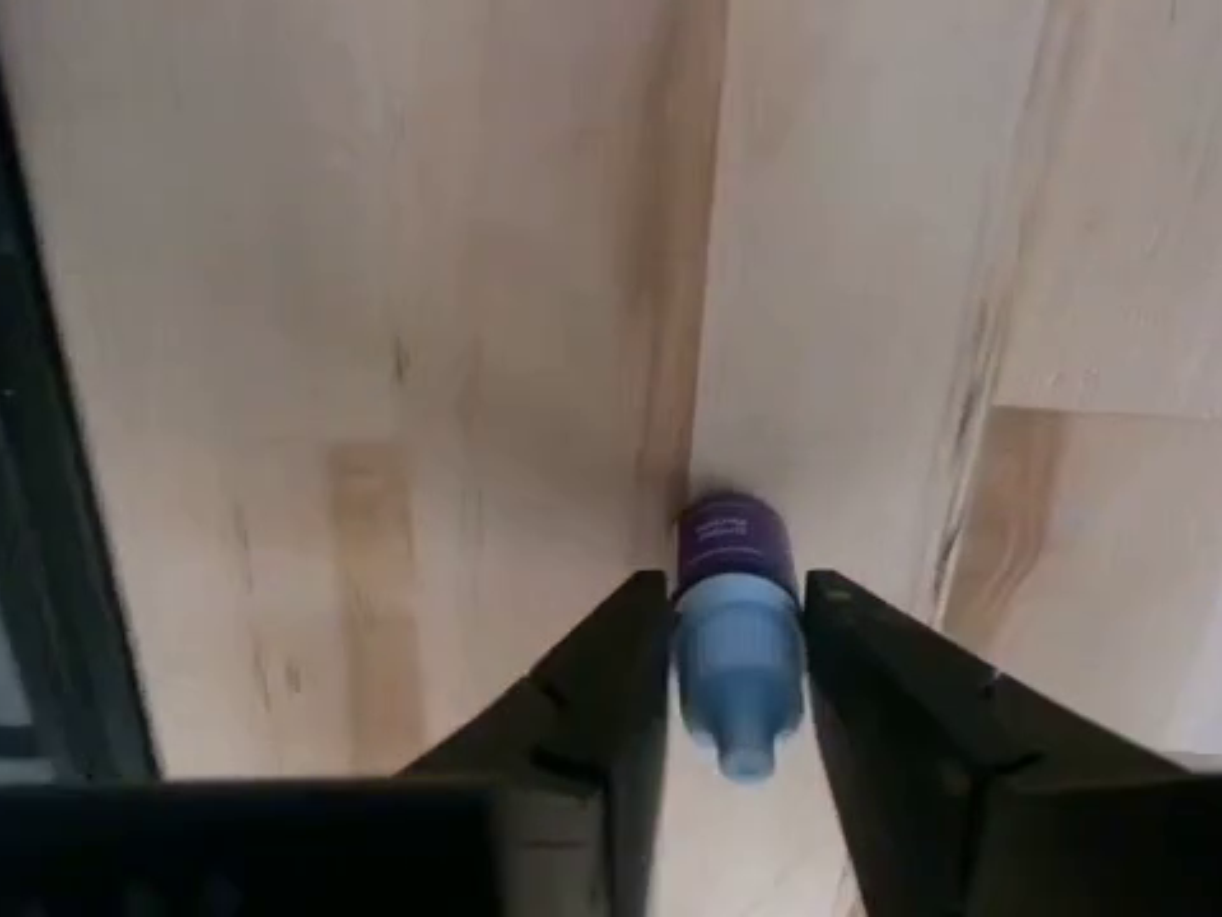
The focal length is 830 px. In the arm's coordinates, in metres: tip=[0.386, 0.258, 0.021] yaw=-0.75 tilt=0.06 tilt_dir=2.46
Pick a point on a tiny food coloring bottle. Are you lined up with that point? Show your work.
Tiny food coloring bottle: pixel (729, 554)
Where the gripper would land: (745, 603)
Offset right in the image ~ -0.003 m
Offset up in the image ~ 0.007 m
Image right, in the arm's axes = (cos(yaw), sin(yaw)) = (cos(-0.75), sin(-0.75)) = (0.732, -0.682)
Image up, in the arm's axes = (-sin(yaw), cos(yaw)) = (0.682, 0.732)
Move = offset right * image right + offset up * image up = -0.003 * (0.732, -0.682) + 0.007 * (0.682, 0.732) = (0.003, 0.007) m
New position = tip + move = (0.386, 0.258) + (0.003, 0.007) = (0.389, 0.265) m
Length of the move = sqrt(0.003**2 + 0.007**2) = 0.008 m
Lined up (within 0.02 m)? 0.008 < 0.02, so yes
